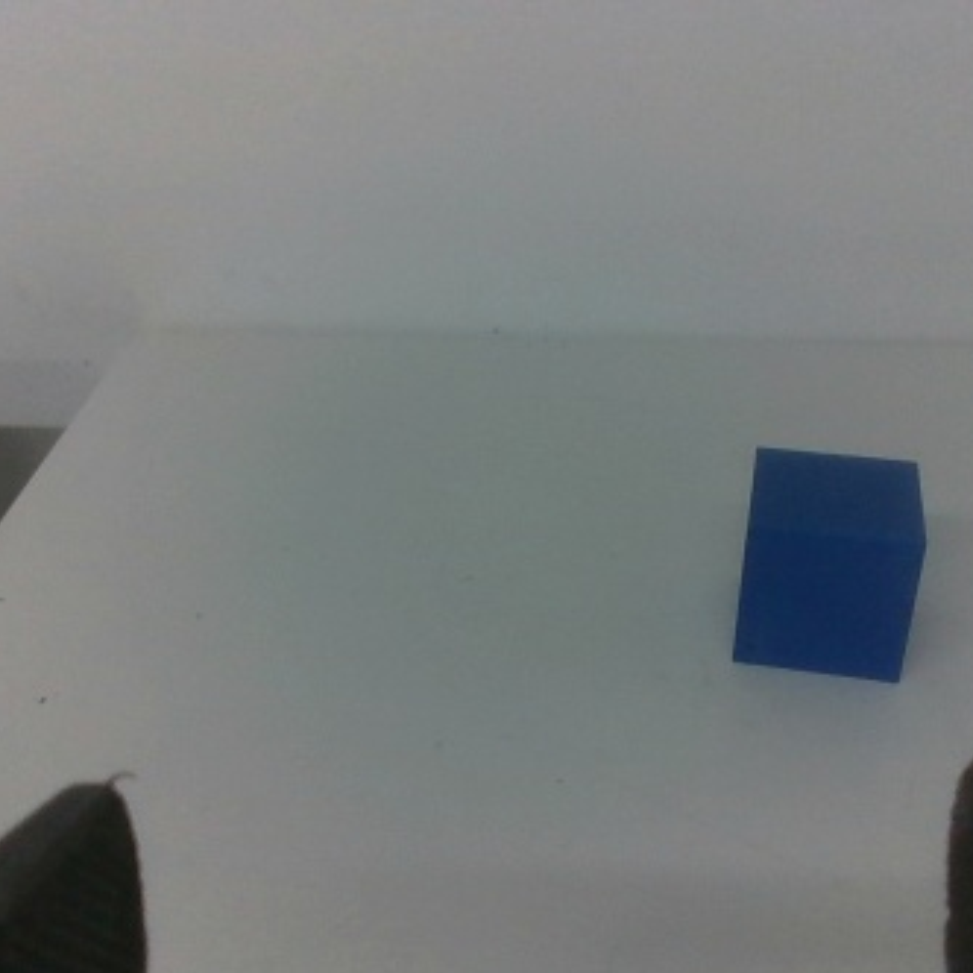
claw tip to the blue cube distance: 0.29 meters
